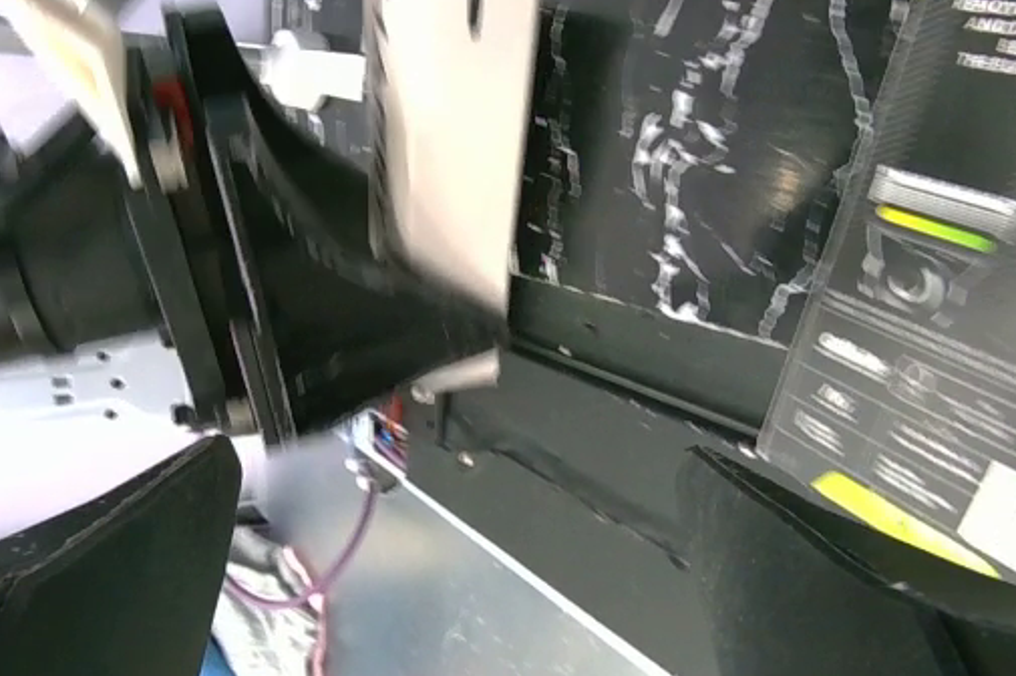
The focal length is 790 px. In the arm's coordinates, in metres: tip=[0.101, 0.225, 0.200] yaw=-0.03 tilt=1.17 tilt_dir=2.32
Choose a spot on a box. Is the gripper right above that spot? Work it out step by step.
Box: at (936, 401)
Going straight down, the gripper lands at: (864, 393)
Error right in the picture ≈ 0.019 m
Error up in the picture ≈ 0.001 m
Picture right, in the arm's axes = (cos(yaw), sin(yaw)) = (cos(-0.03), sin(-0.03)) = (1.000, -0.030)
Picture up, in the arm's axes = (-sin(yaw), cos(yaw)) = (0.030, 1.000)
Move = error right × picture right + error up × picture up = 0.019 × (1.000, -0.030) + 0.001 × (0.030, 1.000) = (0.019, 0.000) m
Goal = tip + move = (0.101, 0.225) + (0.019, 0.000) = (0.120, 0.225) m
Distance to move = √(0.019² + 0.000²) = 0.019 m
Lined up (within 0.02 m)? 0.019 < 0.02, so yes
